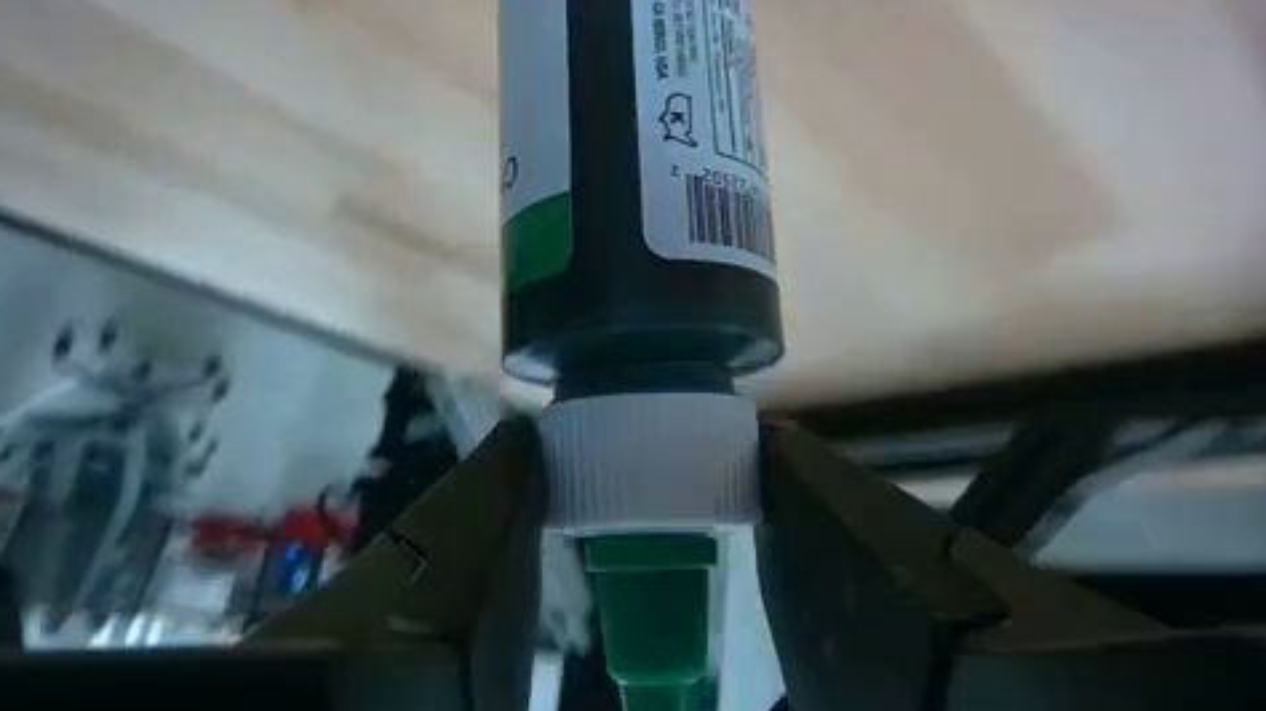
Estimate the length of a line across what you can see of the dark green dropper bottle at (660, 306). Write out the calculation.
True size ~ 3.2 cm
Opposite edges: (502, 310), (779, 304)
Size in pixels = sqrt((779 - 502)**2 + (310 - 304)**2) = 277 px
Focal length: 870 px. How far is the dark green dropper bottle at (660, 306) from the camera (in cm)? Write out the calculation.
Depth = focal length * true size / size in pixels = 870 * 3.2 / 277 = 10.1 cm
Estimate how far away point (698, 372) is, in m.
0.099
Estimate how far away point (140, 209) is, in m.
0.278
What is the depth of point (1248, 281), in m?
0.229
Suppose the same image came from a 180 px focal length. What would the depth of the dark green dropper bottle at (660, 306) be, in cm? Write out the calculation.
Depth = focal length * true size / size in pixels = 180 * 3.2 / 277 = 2.1 cm
